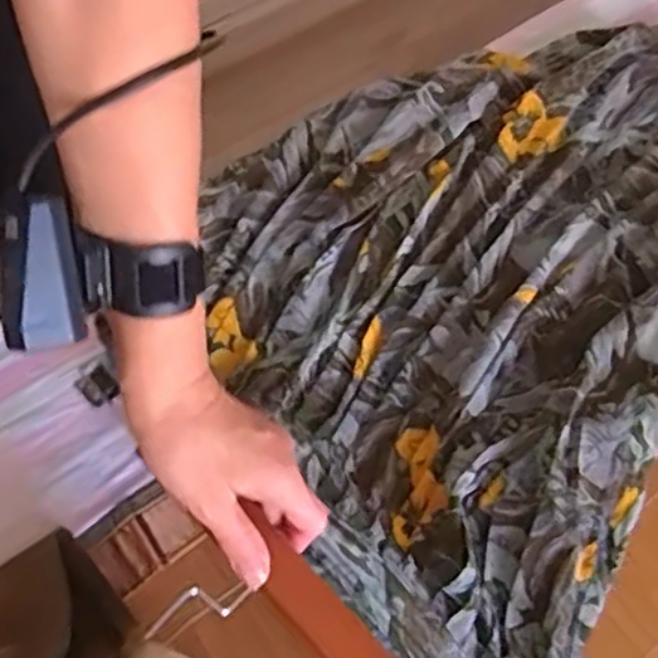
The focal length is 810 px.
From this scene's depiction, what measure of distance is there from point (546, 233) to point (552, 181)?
0.044m

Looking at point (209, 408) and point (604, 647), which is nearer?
point (209, 408)

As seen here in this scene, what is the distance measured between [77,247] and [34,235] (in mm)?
20

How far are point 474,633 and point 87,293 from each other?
306mm

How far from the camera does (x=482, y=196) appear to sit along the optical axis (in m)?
0.644

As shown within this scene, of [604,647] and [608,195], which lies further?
[608,195]

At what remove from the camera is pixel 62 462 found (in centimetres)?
57.5

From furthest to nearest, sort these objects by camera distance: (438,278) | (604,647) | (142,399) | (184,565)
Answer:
(438,278) → (184,565) → (604,647) → (142,399)

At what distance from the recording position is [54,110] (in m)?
0.371

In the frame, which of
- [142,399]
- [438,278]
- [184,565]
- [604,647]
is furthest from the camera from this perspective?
[438,278]

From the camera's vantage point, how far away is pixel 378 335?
0.611m

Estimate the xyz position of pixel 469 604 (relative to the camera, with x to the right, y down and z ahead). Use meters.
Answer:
(0.087, 0.168, 0.499)

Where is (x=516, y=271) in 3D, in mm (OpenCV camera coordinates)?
(150, -47, 630)

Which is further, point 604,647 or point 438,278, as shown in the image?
point 438,278

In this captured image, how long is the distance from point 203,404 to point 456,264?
11.18 inches

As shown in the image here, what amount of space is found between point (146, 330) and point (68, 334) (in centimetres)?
3.6

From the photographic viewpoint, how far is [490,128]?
0.667 metres

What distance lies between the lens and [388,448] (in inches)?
22.39

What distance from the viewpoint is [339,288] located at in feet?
2.066

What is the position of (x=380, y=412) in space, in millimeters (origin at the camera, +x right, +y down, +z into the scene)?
(38, 59, 581)

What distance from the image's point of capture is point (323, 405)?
583mm

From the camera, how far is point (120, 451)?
580 millimetres

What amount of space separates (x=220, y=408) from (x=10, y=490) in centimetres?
24.3
